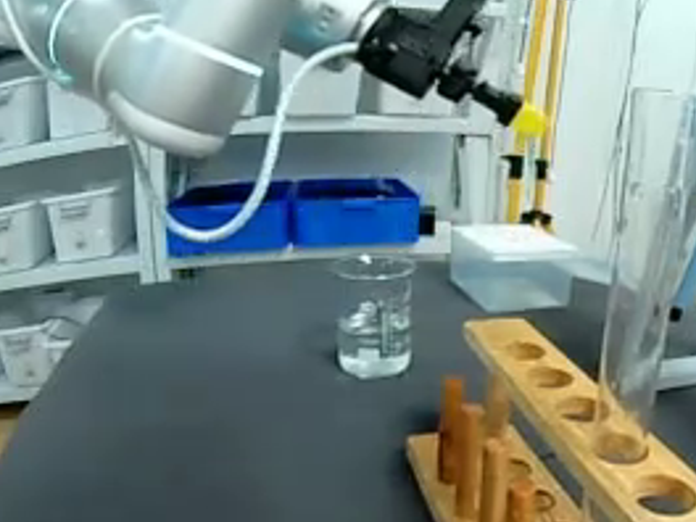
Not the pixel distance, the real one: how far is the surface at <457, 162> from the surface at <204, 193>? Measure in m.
1.056
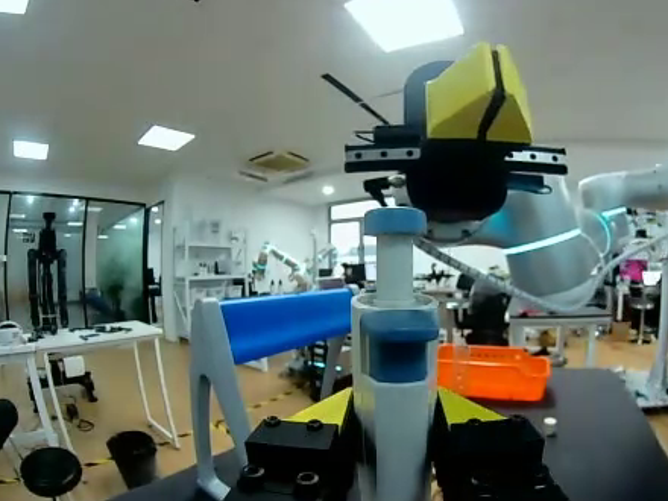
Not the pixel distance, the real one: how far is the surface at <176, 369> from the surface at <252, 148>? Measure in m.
2.768
